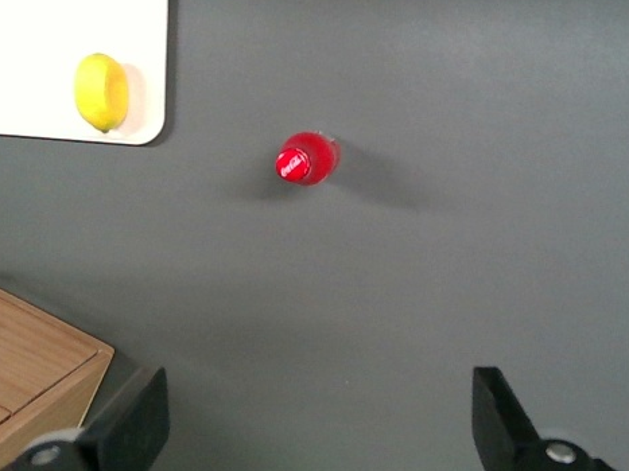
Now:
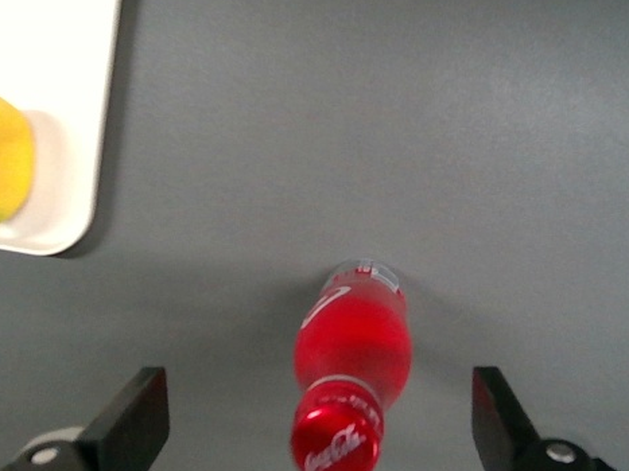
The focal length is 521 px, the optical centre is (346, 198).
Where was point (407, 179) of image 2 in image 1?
[337, 87]
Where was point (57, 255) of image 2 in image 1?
[145, 144]
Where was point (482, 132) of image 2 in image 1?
[377, 57]
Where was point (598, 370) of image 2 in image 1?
[450, 186]
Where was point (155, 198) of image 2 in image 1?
[198, 108]
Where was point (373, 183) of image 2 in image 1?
[319, 91]
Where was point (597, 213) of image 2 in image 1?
[444, 98]
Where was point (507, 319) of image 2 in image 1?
[398, 161]
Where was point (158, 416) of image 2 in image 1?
on the gripper
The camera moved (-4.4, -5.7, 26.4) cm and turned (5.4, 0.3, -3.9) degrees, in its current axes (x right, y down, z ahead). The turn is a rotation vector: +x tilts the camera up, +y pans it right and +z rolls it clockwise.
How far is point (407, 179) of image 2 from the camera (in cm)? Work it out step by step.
Match in image 1: (337, 87)
Lens distortion: small
With the camera's turn undone = (337, 87) rotated by (-5.4, -0.3, 3.9) degrees = (340, 137)
Shift in x = 340 - 407 = -67 px
Pixels from centre = 340 - 346 = -6 px
Depth = (focal length * move right - pixels from centre * move ahead) / shift = (521 * (-4.4) - (-6) * 26.4) / (-67) = (-2292.4 - (-158.4)) / (-67) = -2134 / (-67) = 31.9 cm
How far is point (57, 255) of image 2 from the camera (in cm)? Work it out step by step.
Match in image 1: (145, 144)
Lens distortion: small
With the camera's turn undone = (145, 144) rotated by (-5.4, -0.3, 3.9) degrees = (146, 180)
Shift in x = 146 - 57 = 89 px
Pixels from centre = 146 - 346 = -200 px
Depth = (focal length * move right - pixels from centre * move ahead) / shift = (521 * (-4.4) - (-200) * 26.4) / 89 = (-2292.4 - (-5280)) / 89 = 2987.6 / 89 = 33.6 cm
